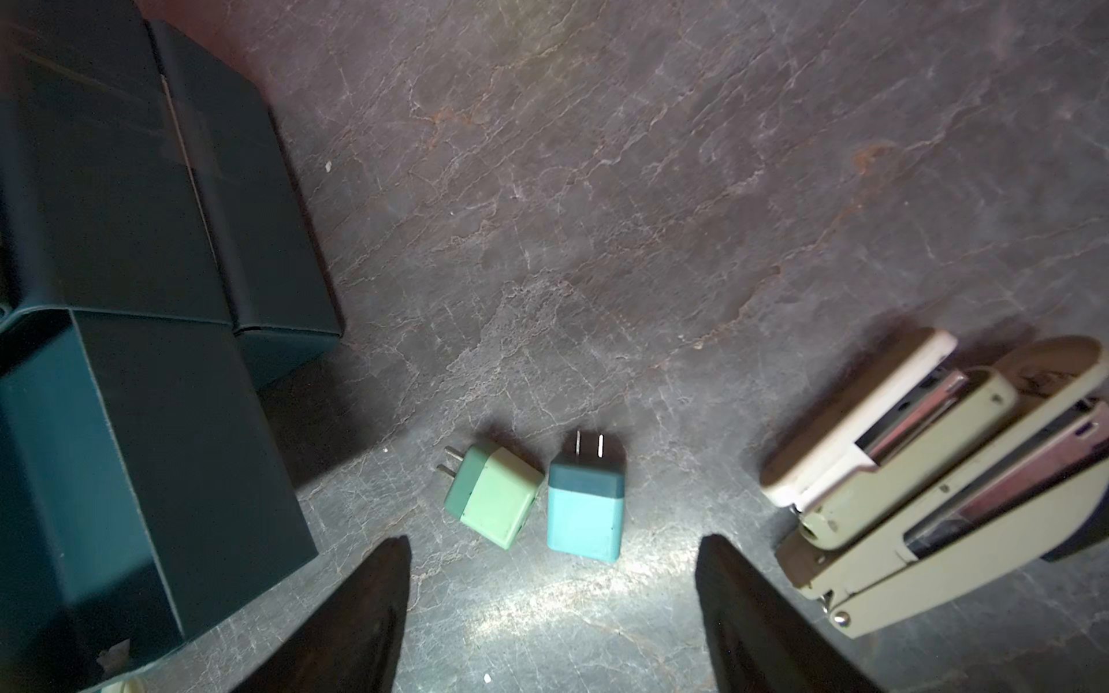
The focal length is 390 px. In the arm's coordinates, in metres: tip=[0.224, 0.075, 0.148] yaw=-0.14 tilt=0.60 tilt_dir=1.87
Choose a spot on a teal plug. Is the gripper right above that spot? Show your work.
Teal plug: pixel (583, 487)
Spot straight below the gripper: (615, 450)
Offset right in the image ≈ -0.014 m
Offset up in the image ≈ -0.013 m
Image right, in the arm's axes = (cos(yaw), sin(yaw)) = (cos(-0.14), sin(-0.14)) = (0.990, -0.140)
Image up, in the arm's axes = (-sin(yaw), cos(yaw)) = (0.140, 0.990)
Move = offset right × image right + offset up × image up = -0.014 × (0.990, -0.140) + (-0.013) × (0.140, 0.990) = (-0.016, -0.011) m
Target = tip + move = (0.224, 0.075) + (-0.016, -0.011) = (0.208, 0.064) m
Length of the move = √((-0.016)² + (-0.011)²) = 0.019 m
Lined up (within 0.02 m)? 0.019 < 0.02, so yes
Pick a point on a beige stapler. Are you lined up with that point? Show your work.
Beige stapler: pixel (872, 581)
Spot straight below the gripper: (615, 450)
Offset right in the image ≈ 0.116 m
Offset up in the image ≈ -0.042 m
Image right, in the arm's axes = (cos(yaw), sin(yaw)) = (cos(-0.14), sin(-0.14)) = (0.990, -0.140)
Image up, in the arm's axes = (-sin(yaw), cos(yaw)) = (0.140, 0.990)
Move = offset right × image right + offset up × image up = 0.116 × (0.990, -0.140) + (-0.042) × (0.140, 0.990) = (0.109, -0.058) m
Target = tip + move = (0.224, 0.075) + (0.109, -0.058) = (0.333, 0.017) m
Length of the move = √(0.109² + (-0.058)²) = 0.123 m
Lined up (within 0.02 m)? 0.123 ≥ 0.02, so no
